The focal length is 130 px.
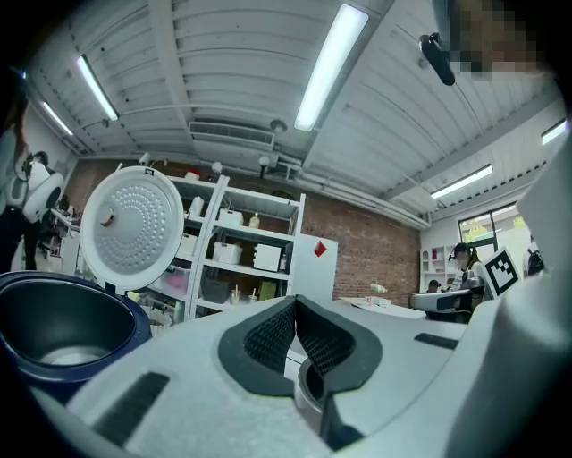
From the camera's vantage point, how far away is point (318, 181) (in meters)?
2.02

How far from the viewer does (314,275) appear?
1.46m

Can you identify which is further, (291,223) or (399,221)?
(399,221)

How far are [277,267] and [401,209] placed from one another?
2.74 meters

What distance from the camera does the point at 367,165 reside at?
1.96 meters

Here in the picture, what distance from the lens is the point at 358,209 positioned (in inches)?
102.52

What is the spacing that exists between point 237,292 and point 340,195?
2183 millimetres

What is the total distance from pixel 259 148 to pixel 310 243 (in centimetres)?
145.7

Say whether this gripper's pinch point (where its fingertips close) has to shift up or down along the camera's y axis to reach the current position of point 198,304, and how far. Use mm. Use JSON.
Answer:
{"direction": "down", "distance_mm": 693}

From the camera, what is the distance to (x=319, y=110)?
0.99 m

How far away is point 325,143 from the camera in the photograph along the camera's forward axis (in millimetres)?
1745

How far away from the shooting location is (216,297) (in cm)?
116.3

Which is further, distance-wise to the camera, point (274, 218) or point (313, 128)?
point (274, 218)

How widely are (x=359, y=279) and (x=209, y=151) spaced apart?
3.31m

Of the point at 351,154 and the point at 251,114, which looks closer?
the point at 251,114

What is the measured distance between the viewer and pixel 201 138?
1520 millimetres

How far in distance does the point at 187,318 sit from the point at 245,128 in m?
2.25

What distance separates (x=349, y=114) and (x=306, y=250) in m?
1.71

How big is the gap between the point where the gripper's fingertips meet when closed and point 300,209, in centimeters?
146.5

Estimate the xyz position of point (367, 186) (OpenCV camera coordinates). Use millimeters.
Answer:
(1567, -875, 2498)

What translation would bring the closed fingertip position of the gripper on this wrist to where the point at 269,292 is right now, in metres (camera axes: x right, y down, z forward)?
(-0.264, 0.693, 1.369)

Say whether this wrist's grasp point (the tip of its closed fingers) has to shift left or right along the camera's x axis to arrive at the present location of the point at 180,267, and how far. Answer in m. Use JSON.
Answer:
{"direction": "left", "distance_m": 1.072}

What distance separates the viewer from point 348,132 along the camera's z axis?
1492 mm

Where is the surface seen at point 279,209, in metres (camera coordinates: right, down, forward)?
(-0.162, -0.260, 1.798)

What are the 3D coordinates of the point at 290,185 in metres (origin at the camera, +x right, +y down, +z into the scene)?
(-0.024, -0.771, 2.328)

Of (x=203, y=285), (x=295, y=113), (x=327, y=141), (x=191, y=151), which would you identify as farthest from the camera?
(x=191, y=151)

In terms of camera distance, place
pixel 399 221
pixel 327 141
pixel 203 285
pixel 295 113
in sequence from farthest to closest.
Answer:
pixel 399 221, pixel 327 141, pixel 295 113, pixel 203 285
